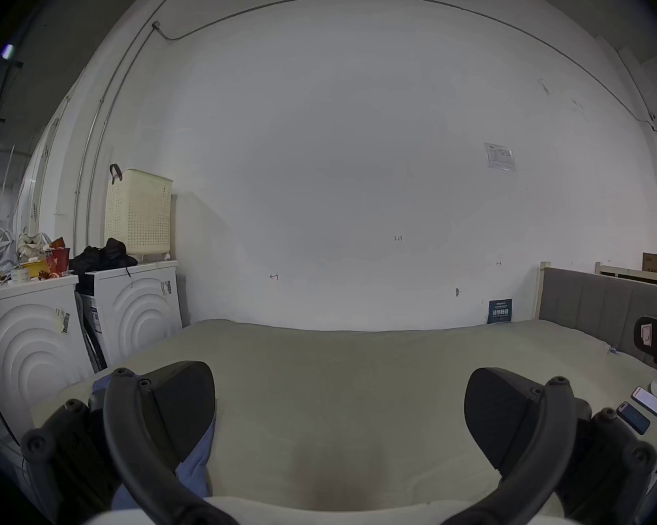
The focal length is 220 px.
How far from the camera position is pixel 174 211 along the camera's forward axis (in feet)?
3.98

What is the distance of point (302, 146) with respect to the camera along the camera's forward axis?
108.6 centimetres

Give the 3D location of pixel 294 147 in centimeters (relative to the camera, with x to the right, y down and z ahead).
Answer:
(-18.6, -61.5, 109.0)

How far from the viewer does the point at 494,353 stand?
2.177ft

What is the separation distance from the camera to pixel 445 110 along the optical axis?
0.97 metres

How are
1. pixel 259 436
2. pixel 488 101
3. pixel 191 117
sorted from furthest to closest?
pixel 191 117 > pixel 488 101 > pixel 259 436

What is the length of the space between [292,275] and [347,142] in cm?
75.2

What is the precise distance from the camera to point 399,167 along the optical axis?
3.412 ft

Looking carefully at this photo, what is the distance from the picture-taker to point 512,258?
3.273ft

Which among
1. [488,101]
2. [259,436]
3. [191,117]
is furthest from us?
[191,117]

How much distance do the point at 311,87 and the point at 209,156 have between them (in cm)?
73.7

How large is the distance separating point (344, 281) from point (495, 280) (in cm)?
85.8

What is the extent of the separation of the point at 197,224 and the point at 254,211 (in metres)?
0.40

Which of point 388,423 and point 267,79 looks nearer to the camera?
point 388,423

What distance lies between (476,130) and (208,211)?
1647 mm

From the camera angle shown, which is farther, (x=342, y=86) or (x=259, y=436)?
(x=342, y=86)

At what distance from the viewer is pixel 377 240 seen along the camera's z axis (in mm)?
1083

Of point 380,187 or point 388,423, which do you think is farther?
point 380,187

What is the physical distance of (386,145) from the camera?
1.04m

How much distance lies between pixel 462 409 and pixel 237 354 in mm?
791

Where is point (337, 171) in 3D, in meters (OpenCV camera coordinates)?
(0.042, -0.461, 1.077)

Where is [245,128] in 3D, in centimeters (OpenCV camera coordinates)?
(-49.7, -78.5, 111.2)

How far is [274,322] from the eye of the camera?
1.18m
